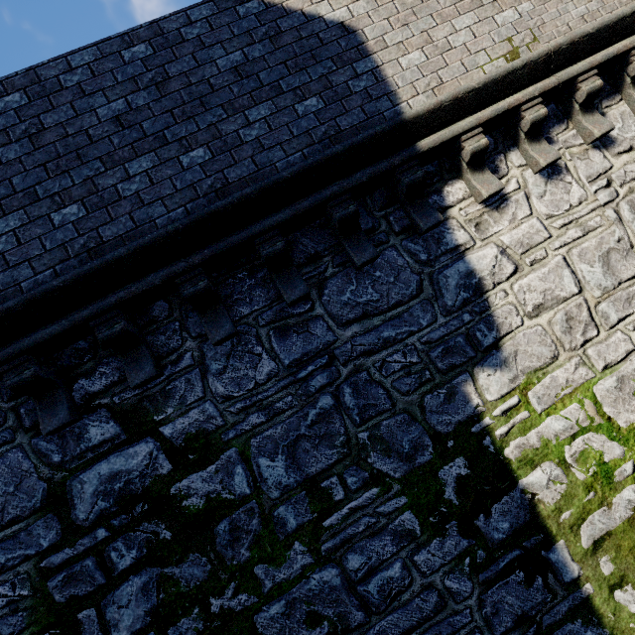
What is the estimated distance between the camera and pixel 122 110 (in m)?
3.66

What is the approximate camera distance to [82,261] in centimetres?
340

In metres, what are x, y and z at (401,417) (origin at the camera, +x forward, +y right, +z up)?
(3.95, 1.04, -1.24)

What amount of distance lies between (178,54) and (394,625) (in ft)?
23.5

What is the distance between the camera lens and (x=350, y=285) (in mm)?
4117

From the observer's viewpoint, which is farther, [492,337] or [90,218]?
[492,337]

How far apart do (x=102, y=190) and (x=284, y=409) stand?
323cm

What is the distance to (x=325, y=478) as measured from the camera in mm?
3783

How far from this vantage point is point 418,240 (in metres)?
4.27

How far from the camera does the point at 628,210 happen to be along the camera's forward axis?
15.1ft

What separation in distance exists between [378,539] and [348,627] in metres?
0.98

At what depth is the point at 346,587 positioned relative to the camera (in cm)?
365

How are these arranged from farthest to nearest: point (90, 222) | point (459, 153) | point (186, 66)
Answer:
1. point (459, 153)
2. point (186, 66)
3. point (90, 222)

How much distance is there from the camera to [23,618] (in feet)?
11.0

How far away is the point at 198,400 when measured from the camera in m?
3.79

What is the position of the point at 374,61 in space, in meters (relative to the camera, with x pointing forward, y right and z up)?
(4.01, 0.72, 3.24)

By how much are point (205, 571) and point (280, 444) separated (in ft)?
5.18

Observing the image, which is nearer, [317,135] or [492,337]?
[317,135]

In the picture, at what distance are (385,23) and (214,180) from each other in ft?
10.0

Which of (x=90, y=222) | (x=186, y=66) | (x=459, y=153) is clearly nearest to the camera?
(x=90, y=222)

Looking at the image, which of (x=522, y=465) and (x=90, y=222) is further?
(x=522, y=465)

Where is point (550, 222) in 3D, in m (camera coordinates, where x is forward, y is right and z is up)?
(4.47, 3.27, 1.33)

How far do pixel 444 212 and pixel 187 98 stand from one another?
353 centimetres
